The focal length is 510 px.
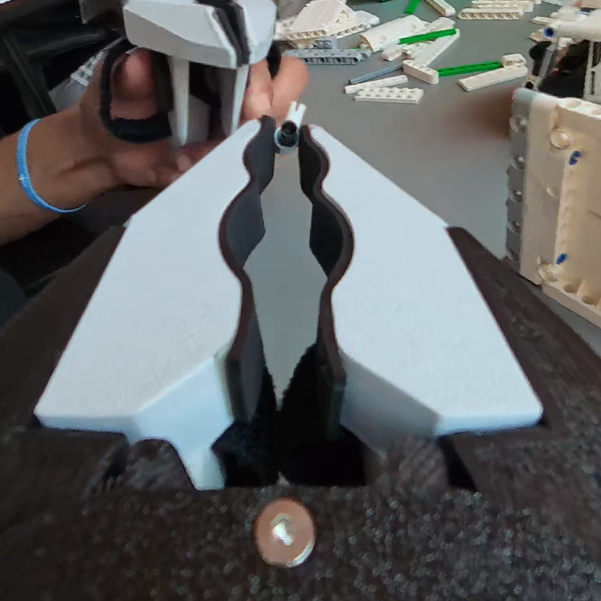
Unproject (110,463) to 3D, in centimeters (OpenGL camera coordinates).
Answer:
(-2.2, -1.8, -6.5)

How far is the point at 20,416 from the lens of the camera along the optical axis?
0.225 feet

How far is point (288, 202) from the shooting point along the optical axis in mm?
296

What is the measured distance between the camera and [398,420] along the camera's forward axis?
0.072 m

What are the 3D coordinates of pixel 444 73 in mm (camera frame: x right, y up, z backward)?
(111, 174, -360)

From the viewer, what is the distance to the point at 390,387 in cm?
7.2

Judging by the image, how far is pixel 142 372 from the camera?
2.87 inches

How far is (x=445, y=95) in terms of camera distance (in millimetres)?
342

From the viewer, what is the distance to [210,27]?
0.478 feet

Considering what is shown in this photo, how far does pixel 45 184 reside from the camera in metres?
0.338

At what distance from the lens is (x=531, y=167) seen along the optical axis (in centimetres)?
18.0

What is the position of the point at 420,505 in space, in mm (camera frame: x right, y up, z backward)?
(12, -19, -58)
